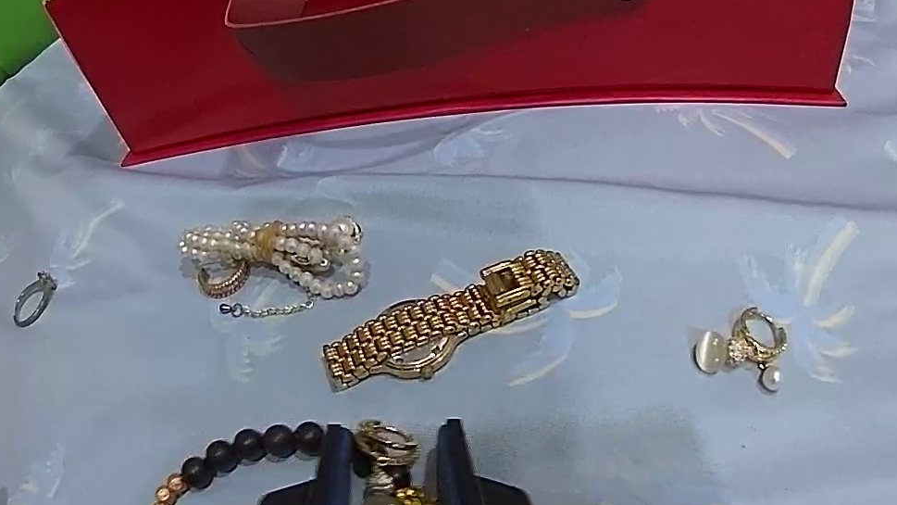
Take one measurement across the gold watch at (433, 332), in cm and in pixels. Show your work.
Actual size ≈ 6.9 cm
Edge pixels: (328, 375), (576, 275)
Size in the image = √((576 - 328)² + (375 - 275)²) = 267 px
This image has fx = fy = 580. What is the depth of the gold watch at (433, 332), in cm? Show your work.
Depth = focal length · actual size / size in the image = 580 · 6.9 / 267 = 15.0 cm
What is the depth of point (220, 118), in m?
0.230
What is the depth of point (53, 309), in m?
0.197
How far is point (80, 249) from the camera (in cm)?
21.5
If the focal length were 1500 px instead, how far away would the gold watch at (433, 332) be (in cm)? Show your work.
Depth = focal length · actual size / size in the image = 1500 · 6.9 / 267 = 38.8 cm
